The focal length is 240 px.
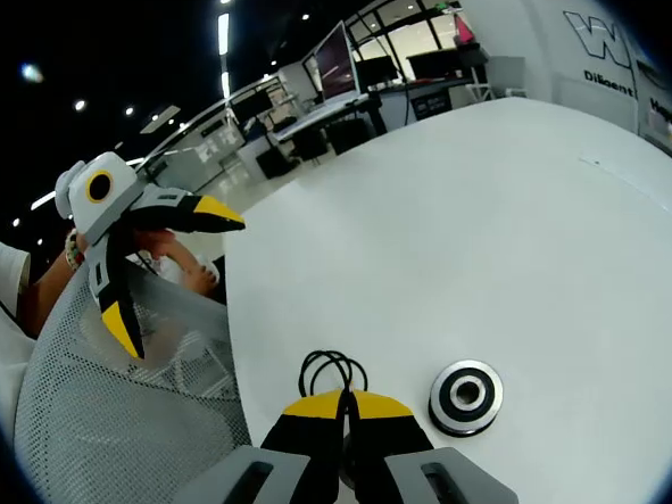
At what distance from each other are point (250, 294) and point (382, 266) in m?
0.157

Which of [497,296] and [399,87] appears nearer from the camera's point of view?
[497,296]

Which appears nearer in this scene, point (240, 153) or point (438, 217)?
point (438, 217)

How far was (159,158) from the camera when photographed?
3727 millimetres

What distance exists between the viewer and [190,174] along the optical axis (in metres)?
4.161

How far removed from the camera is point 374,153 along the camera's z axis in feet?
1.555

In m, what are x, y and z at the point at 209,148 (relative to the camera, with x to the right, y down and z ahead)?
(-2.585, -2.159, 4.124)

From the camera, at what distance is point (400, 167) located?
0.371 meters

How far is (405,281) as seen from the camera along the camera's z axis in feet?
0.643

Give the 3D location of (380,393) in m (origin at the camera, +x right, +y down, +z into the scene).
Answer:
(0.028, 0.090, 0.134)

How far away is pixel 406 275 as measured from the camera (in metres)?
0.200

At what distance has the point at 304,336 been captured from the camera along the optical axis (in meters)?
0.194

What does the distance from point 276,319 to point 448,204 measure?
0.224 metres

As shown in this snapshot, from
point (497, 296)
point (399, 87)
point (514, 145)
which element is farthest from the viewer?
point (399, 87)

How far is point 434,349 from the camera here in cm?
14.1

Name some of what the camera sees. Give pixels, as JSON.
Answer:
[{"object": "black rubber ring", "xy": [332, 363]}]

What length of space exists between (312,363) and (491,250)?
7.07 inches

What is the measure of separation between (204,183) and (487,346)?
5326mm
